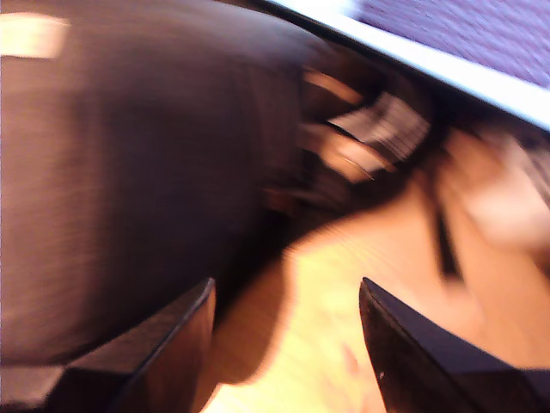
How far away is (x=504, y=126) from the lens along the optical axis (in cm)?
52.2

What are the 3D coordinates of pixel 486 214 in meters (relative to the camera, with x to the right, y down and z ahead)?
(0.241, 0.007, 0.457)

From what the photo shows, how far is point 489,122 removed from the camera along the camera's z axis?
544 millimetres

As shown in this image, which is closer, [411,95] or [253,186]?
[253,186]

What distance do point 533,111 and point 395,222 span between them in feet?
0.600

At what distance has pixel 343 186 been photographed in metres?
0.497

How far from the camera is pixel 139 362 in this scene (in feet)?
0.261

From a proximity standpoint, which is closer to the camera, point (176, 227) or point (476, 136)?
point (176, 227)

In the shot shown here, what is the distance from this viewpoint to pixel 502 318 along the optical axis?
415 mm

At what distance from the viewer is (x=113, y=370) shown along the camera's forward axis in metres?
0.074

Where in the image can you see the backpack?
(112, 189)

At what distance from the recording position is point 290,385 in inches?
15.36

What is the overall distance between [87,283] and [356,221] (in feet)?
1.021

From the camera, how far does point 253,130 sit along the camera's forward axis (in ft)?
1.289

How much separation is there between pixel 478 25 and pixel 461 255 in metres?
0.244

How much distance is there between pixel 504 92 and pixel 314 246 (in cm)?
25.9

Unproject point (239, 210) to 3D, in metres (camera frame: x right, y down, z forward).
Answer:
(-0.040, 0.002, 0.377)
